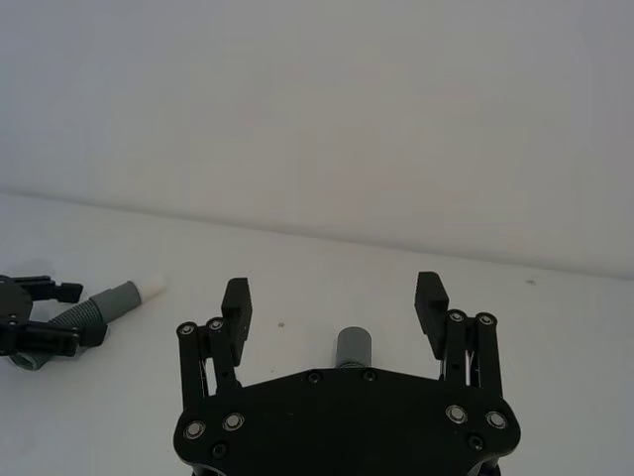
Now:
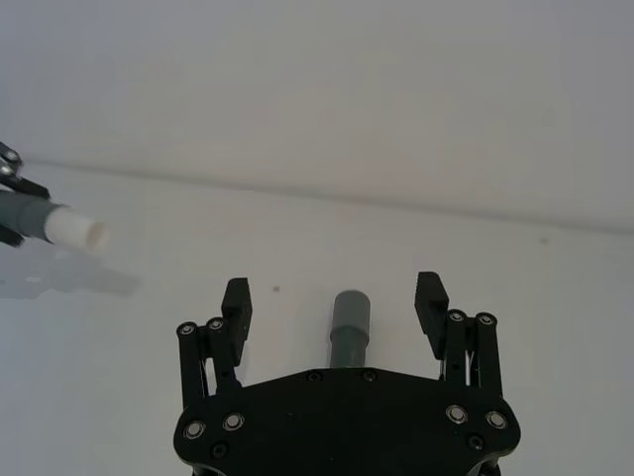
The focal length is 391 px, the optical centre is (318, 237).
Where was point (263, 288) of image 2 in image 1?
[267, 323]
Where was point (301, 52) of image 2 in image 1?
[310, 103]
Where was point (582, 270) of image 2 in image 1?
[572, 312]
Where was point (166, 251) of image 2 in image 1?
[174, 285]
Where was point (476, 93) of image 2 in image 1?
[470, 146]
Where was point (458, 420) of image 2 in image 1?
on the gripper
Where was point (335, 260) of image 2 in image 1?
[337, 297]
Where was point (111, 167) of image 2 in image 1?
[121, 202]
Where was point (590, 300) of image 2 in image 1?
[580, 342]
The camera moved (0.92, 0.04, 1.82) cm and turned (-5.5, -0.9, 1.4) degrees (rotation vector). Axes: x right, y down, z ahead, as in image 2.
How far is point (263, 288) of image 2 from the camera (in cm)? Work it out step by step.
In image 1: (267, 323)
Lens distortion: small
Corrected for the turn = (267, 323) rotated by (5.5, 0.9, -1.4) degrees = (276, 285)
Shift in x = 276 - 263 = 13 px
Pixels from centre = 276 - 318 = -42 px
Depth = (focal length * move right - pixels from centre * move ahead) / shift = (391 * 0.92 - (-42) * 1.82) / 13 = (359.72 - (-76.44)) / 13 = 436.16 / 13 = 33.6 cm
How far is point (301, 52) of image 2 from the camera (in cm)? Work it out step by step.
In image 1: (310, 103)
Lens distortion: small
Corrected for the turn = (310, 103) rotated by (5.5, 0.9, -1.4) degrees = (312, 60)
Shift in x = 312 - 301 = 11 px
Pixels from centre = 312 - 318 = -6 px
Depth = (focal length * move right - pixels from centre * move ahead) / shift = (391 * 0.92 - (-6) * 1.82) / 11 = (359.72 - (-10.92)) / 11 = 370.64 / 11 = 33.7 cm
